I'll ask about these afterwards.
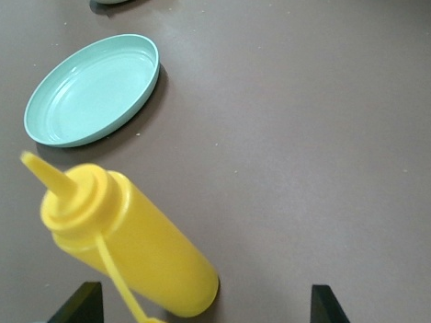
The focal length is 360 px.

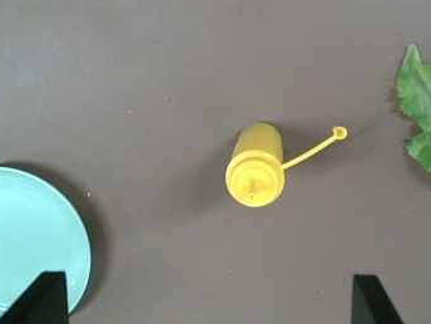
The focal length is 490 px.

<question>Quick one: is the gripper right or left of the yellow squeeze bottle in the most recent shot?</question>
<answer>Left.</answer>
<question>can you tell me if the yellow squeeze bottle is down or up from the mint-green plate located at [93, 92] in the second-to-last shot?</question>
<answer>Down.</answer>
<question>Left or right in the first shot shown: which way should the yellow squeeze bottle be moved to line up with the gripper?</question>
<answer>Right.</answer>
